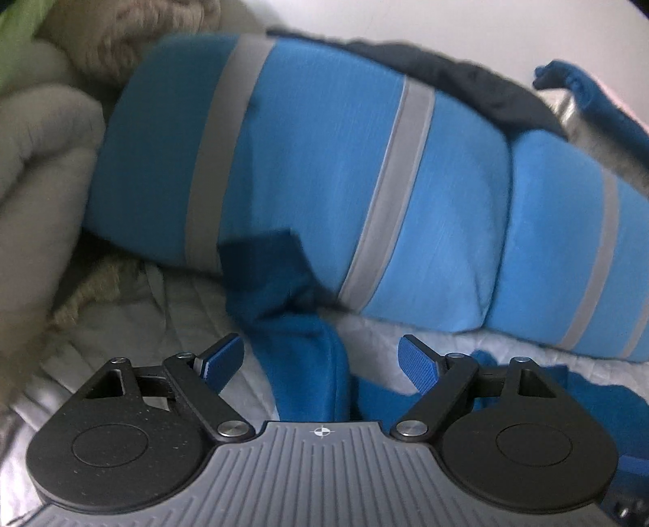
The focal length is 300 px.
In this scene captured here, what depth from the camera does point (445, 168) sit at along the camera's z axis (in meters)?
0.329

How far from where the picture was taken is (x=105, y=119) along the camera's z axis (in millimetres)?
289

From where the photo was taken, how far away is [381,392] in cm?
23.1

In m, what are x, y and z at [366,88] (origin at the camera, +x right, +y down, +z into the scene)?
(0.052, -0.216, 0.309)

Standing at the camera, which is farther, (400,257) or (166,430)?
(400,257)

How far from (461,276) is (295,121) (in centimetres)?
27.6

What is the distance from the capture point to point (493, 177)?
13.49 inches

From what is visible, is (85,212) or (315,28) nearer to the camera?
(85,212)

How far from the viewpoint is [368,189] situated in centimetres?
33.1

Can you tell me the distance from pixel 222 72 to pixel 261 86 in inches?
2.26

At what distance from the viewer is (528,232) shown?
355 mm

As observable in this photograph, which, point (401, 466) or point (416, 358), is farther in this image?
point (416, 358)

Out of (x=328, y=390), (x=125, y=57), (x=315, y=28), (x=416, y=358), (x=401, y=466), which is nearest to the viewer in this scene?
(x=401, y=466)

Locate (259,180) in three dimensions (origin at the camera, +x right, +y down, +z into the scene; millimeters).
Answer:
(-72, -100, 323)

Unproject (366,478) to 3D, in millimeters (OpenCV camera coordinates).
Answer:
(8, 39, 45)

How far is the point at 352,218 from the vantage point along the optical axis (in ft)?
1.110

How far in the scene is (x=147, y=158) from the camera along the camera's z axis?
301 mm

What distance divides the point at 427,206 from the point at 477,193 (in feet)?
0.248

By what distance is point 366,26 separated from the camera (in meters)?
0.515

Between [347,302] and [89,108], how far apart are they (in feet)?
1.360

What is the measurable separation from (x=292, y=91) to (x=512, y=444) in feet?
1.180

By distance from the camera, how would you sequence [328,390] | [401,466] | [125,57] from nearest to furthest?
[401,466], [328,390], [125,57]

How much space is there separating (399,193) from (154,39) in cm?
42.5
